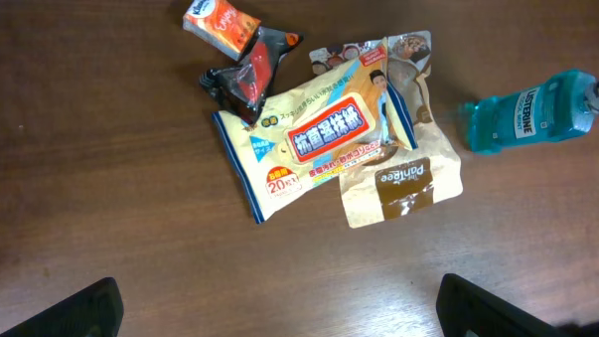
gripper-frame up/down to the small orange packet: Up: 68 mm.
the blue mouthwash bottle lateral offset from jaws: Right: 291 mm.
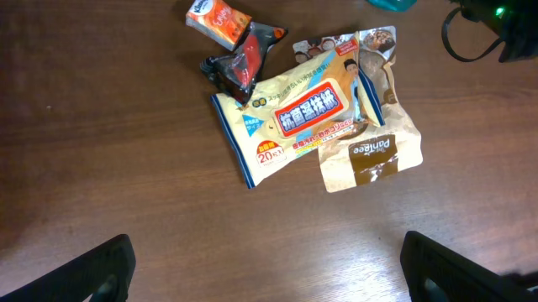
the packet at 296,114 lateral offset from jaws: Right: 35 mm.
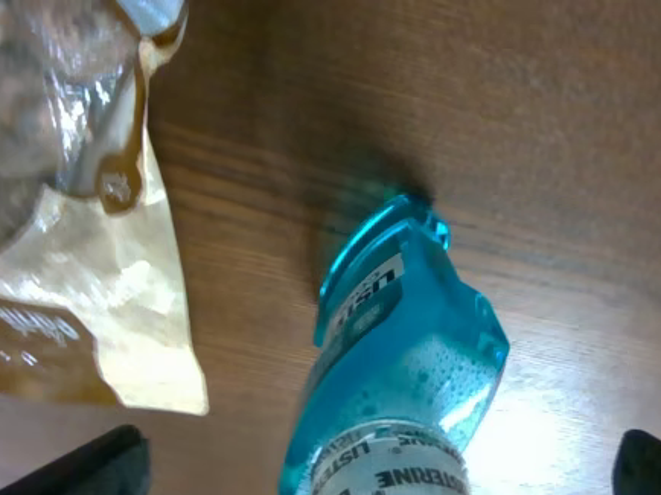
the blue mouthwash bottle lateral offset from jaws: Right: 7 mm.
